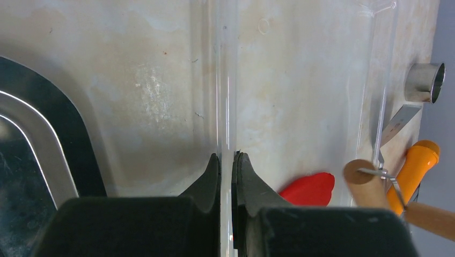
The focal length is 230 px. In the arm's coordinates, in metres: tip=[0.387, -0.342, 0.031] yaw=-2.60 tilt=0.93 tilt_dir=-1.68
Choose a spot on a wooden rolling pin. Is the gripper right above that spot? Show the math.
Wooden rolling pin: at (430, 218)
Spot straight below the gripper: (220, 154)
Gap right in the picture ≈ 0.155 m
Gap up in the picture ≈ -0.064 m
Picture right, in the arm's axes = (cos(yaw), sin(yaw)) = (cos(-2.60), sin(-2.60)) = (-0.857, -0.516)
Picture up, in the arm's axes = (-sin(yaw), cos(yaw)) = (0.516, -0.857)
Move = gap right * picture right + gap up * picture up = 0.155 * (-0.857, -0.516) + (-0.064) * (0.516, -0.857) = (-0.166, -0.025) m
Target = tip + move = (0.387, -0.342) + (-0.166, -0.025) = (0.221, -0.367) m
Length of the move = sqrt((-0.166)^2 + (-0.025)^2) = 0.168 m
Lined up (within 0.02 m)? 0.168 >= 0.02, so no
